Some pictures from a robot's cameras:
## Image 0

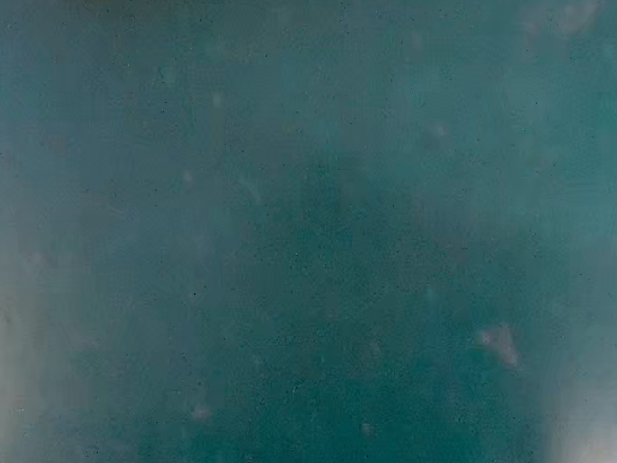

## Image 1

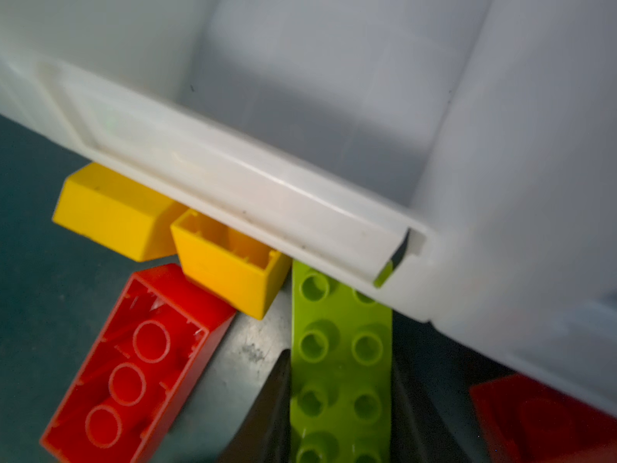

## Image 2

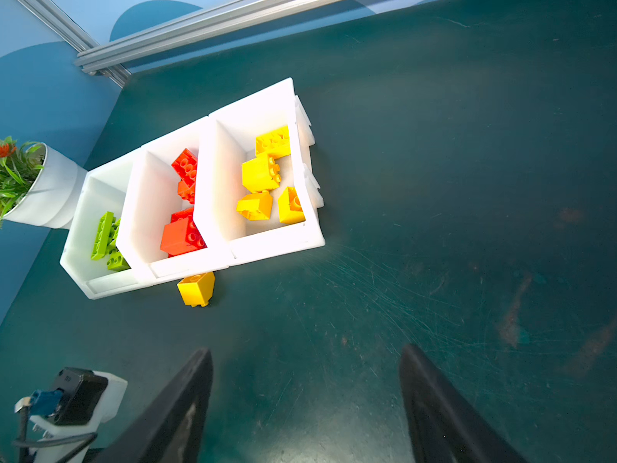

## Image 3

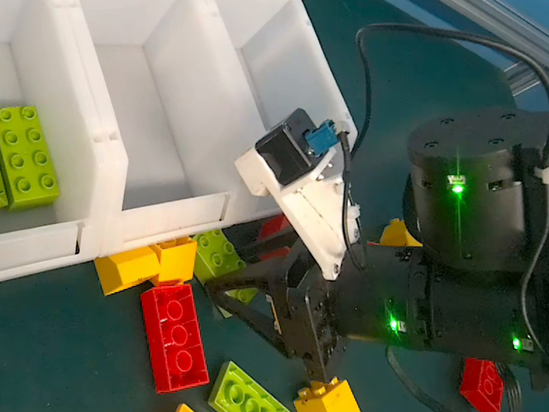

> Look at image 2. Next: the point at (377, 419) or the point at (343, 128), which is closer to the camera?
the point at (377, 419)
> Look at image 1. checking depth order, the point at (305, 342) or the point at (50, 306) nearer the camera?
the point at (305, 342)
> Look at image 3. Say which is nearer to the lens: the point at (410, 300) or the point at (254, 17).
the point at (410, 300)
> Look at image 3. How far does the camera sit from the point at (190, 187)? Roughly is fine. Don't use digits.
sixteen inches
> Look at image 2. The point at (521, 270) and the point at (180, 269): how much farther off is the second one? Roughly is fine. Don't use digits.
three inches
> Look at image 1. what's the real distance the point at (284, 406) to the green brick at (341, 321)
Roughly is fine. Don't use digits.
one inch
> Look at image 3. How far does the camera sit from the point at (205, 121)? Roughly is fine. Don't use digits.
fifteen inches
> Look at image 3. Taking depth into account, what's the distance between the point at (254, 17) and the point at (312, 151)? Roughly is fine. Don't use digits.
eight inches
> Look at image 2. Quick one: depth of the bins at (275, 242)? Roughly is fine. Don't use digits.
eleven inches
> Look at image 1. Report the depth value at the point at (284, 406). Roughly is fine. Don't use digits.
three inches
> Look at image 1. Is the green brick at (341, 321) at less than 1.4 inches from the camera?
no
